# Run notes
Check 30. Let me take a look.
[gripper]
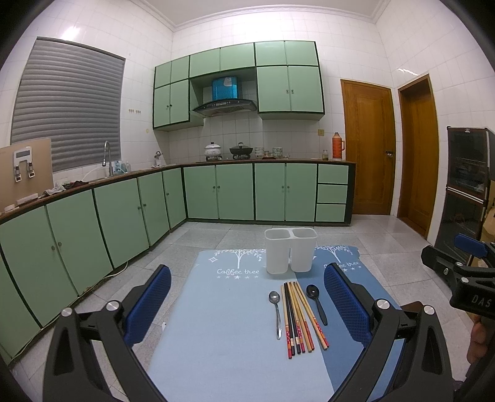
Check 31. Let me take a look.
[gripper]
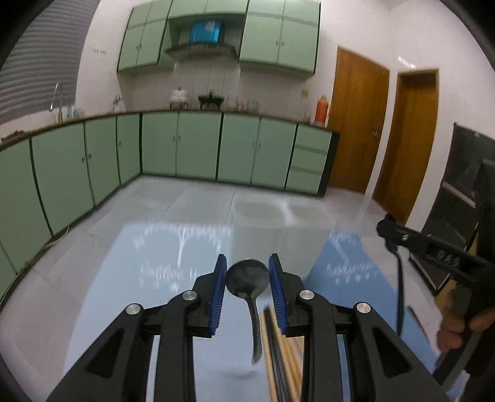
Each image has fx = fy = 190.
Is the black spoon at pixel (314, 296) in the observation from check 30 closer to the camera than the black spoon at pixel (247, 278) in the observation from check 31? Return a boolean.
false

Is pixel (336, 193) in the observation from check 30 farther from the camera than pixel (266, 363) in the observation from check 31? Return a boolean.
true

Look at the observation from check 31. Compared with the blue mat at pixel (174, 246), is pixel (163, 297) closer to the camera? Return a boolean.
true

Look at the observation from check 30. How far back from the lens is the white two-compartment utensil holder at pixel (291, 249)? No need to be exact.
0.5 metres

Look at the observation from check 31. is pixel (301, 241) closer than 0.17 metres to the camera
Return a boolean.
false

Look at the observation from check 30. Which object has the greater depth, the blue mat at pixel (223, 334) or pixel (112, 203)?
pixel (112, 203)

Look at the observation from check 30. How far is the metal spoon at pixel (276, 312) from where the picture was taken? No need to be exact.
0.4 metres

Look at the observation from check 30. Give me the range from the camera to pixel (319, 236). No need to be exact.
1.9 metres

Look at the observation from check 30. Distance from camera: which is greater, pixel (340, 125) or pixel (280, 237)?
pixel (340, 125)

